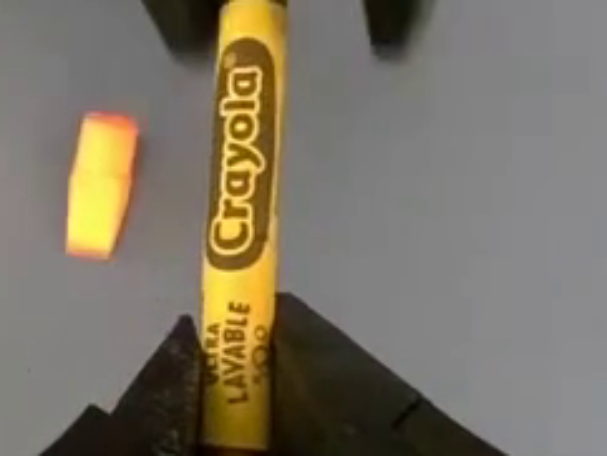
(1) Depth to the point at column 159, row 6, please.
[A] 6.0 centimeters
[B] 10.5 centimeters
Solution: B
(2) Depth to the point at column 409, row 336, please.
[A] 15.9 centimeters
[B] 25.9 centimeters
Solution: A
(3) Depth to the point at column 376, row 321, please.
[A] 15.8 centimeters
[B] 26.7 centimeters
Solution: A
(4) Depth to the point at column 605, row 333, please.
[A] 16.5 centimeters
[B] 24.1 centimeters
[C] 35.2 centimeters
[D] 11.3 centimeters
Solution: A
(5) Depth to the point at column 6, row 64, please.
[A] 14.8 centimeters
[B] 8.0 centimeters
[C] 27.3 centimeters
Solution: A
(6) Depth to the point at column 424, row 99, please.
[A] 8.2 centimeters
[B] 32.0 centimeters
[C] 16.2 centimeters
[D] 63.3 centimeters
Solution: C
